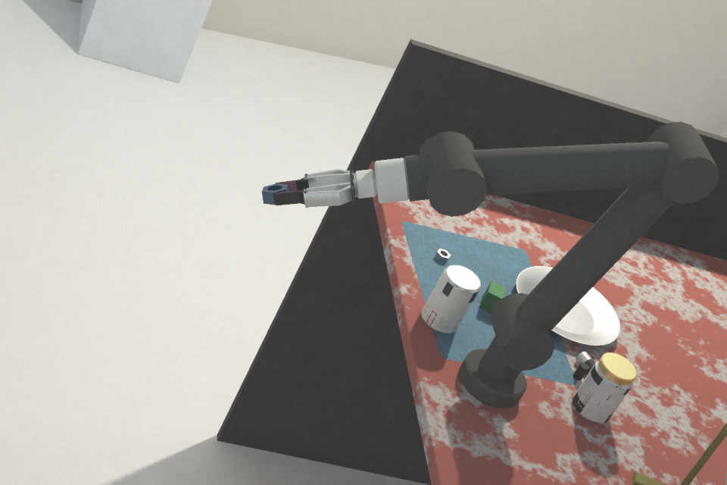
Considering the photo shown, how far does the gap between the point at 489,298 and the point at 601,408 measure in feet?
1.013

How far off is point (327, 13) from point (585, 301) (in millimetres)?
2608

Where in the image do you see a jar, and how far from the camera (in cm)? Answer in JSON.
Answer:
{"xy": [604, 388], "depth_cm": 266.1}

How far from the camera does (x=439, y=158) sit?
229.6cm

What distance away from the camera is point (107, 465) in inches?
136.31

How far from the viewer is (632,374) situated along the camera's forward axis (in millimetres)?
2670

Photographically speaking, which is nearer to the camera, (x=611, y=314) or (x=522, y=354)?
(x=522, y=354)

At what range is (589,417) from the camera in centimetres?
269.7

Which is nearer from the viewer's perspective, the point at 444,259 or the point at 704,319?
the point at 444,259

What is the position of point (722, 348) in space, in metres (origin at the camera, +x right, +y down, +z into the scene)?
(0.746, 0.221, 3.095)

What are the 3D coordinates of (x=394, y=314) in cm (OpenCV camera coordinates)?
(7.3, 16.7, 348.4)

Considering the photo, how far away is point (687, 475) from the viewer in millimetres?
2588

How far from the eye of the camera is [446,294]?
2689 mm

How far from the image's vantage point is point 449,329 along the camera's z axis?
2729 mm

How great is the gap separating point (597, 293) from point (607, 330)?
106 millimetres

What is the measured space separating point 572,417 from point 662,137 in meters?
0.575

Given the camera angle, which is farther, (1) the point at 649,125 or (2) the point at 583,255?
(1) the point at 649,125

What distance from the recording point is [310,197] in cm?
228.8
